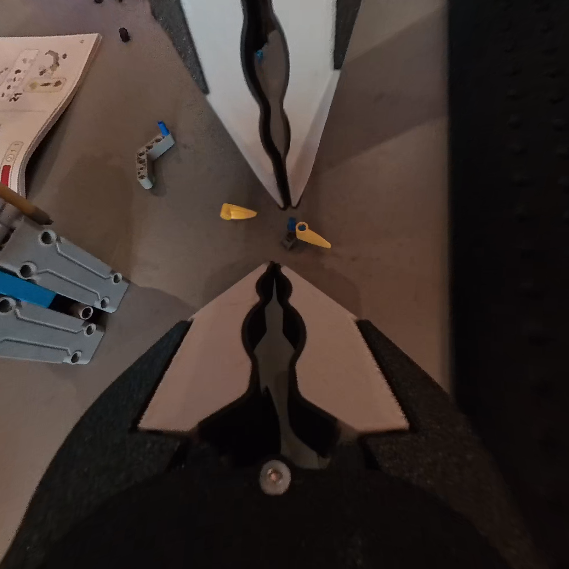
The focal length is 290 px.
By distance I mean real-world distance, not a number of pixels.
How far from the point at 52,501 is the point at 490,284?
18.0cm

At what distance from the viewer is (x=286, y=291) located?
119mm

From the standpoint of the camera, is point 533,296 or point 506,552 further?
point 533,296

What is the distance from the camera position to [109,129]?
228 millimetres

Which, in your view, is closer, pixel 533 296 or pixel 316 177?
pixel 533 296

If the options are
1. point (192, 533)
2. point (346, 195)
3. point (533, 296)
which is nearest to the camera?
point (192, 533)

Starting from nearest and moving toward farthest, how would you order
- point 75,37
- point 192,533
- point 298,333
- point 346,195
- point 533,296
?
point 192,533 < point 298,333 < point 533,296 < point 346,195 < point 75,37

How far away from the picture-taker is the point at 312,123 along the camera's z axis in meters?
0.133

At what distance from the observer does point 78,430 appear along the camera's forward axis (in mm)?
61

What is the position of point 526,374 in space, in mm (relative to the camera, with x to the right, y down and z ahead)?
(108, 40, 128)

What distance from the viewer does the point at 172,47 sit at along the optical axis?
0.846ft

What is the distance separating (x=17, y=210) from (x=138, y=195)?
100 millimetres

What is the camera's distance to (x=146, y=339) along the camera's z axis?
16.6 centimetres

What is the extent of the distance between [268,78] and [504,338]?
245 mm

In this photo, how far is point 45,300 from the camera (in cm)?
12.8

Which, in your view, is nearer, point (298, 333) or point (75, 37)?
point (298, 333)

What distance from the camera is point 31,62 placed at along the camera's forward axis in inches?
10.26

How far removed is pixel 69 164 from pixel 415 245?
0.844ft

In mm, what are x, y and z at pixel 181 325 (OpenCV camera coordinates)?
(-34, 13, 92)

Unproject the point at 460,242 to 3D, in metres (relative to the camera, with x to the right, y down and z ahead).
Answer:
(0.101, -0.024, 0.166)

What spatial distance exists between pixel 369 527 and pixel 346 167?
198 millimetres

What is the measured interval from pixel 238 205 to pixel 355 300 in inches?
3.94

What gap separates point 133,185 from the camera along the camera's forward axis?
207mm
